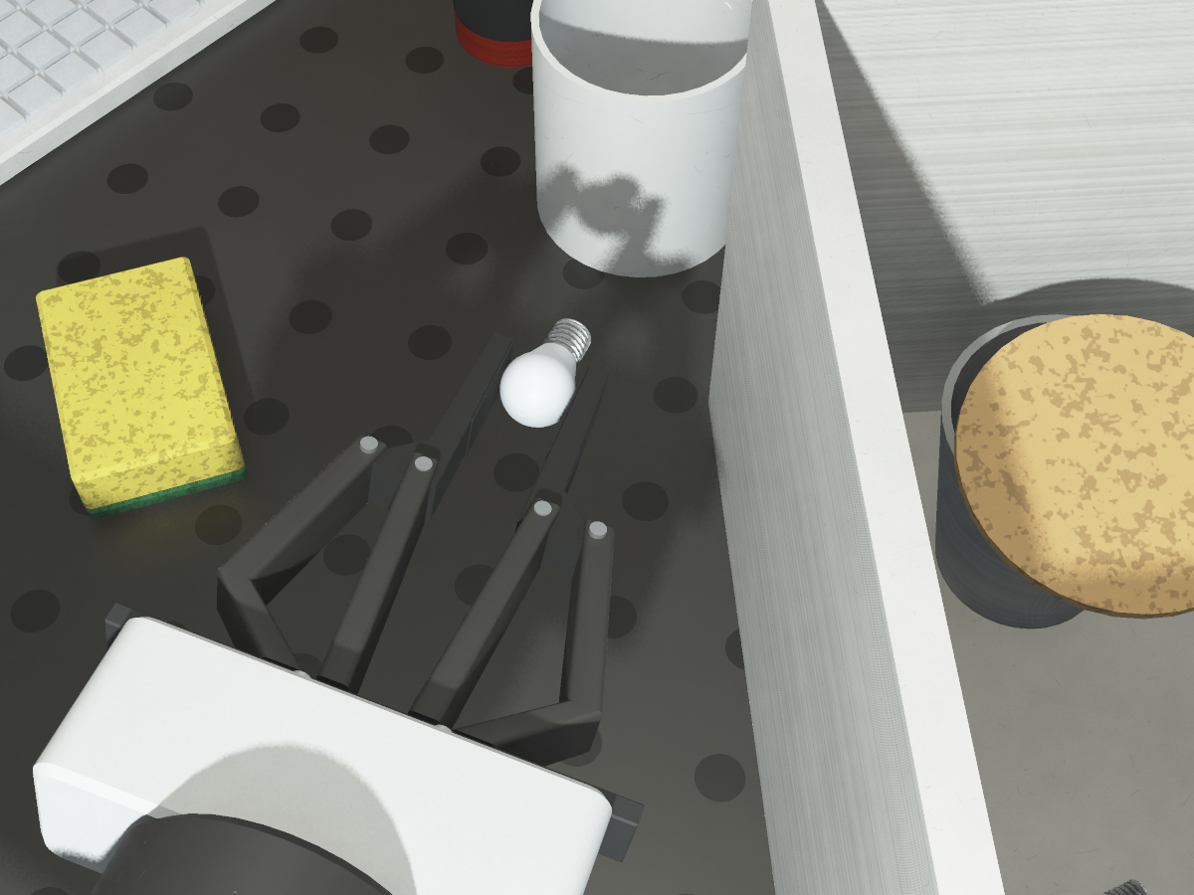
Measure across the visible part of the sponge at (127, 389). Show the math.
Physical span ≈ 5.9 cm
Opposite edges: (57, 408), (218, 365)
Span in the image = √((218 - 57)² + (408 - 365)²) = 167 px
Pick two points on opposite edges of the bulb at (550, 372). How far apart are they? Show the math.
Physical span ≈ 1.8 cm
Opposite edges: (517, 357), (576, 384)
Span in the image = √((576 - 517)² + (384 - 357)²) = 65 px
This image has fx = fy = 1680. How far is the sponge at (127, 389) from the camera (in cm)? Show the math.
Depth = focal length · physical span / span in the image = 1680 · 5.9 / 167 = 59.4 cm
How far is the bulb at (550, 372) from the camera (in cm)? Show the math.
Depth = focal length · physical span / span in the image = 1680 · 1.8 / 65 = 46.5 cm
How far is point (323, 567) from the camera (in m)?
0.61
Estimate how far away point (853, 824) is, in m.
0.40
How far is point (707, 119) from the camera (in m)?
0.61
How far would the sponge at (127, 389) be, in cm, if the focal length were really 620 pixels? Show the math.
Depth = focal length · physical span / span in the image = 620 · 5.9 / 167 = 21.9 cm
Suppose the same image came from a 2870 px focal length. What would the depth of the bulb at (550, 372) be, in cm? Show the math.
Depth = focal length · physical span / span in the image = 2870 · 1.8 / 65 = 79.5 cm
